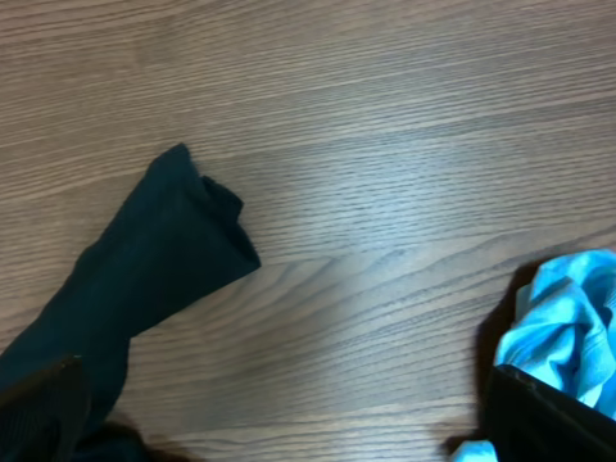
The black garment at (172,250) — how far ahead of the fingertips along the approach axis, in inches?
approximately 7.0 in
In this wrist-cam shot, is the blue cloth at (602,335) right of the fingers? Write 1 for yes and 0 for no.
1
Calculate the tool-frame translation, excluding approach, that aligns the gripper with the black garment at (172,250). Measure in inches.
left 3.1 in; down 2.5 in
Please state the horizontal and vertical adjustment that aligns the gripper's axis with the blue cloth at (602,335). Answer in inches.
right 8.6 in; down 4.7 in
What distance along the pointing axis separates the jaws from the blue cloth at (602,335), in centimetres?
approximately 15.7 cm
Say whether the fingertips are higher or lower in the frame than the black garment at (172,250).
lower
